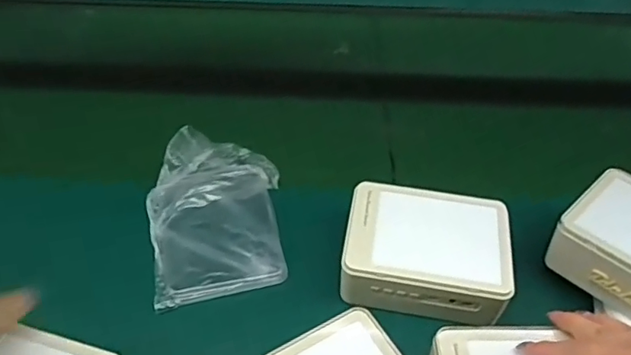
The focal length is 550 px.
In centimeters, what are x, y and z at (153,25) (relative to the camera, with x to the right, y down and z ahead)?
(-25.5, -23.9, 86.4)

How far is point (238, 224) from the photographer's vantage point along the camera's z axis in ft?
1.773

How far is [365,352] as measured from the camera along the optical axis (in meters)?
0.399

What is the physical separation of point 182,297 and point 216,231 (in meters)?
0.078

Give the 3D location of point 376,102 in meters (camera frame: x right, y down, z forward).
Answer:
(0.077, -0.094, 0.689)

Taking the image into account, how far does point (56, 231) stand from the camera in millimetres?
817

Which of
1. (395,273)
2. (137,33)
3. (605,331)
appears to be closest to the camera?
(605,331)

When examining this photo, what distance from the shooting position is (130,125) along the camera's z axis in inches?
34.83

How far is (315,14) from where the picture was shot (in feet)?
2.965

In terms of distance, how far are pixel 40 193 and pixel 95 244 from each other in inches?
4.48

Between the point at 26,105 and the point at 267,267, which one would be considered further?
the point at 26,105

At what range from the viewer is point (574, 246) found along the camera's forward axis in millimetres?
465

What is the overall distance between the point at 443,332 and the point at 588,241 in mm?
149

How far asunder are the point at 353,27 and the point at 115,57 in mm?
373

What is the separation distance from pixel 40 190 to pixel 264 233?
1.484ft

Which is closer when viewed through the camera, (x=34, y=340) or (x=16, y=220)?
(x=34, y=340)

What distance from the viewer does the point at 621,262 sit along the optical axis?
1.428ft

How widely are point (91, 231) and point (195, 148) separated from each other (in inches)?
15.06

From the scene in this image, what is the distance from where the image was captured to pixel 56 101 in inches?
32.25

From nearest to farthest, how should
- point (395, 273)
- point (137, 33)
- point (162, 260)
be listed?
point (395, 273) < point (162, 260) < point (137, 33)

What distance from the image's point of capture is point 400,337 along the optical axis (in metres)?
0.463

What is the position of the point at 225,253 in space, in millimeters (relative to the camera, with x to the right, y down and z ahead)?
(-84, 71, 512)

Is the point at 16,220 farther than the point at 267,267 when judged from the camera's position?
Yes
